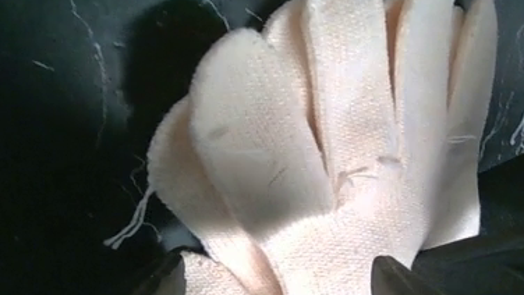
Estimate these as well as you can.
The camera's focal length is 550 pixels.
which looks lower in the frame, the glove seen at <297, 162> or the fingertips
the fingertips

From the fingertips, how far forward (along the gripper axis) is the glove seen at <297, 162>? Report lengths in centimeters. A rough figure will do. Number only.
2

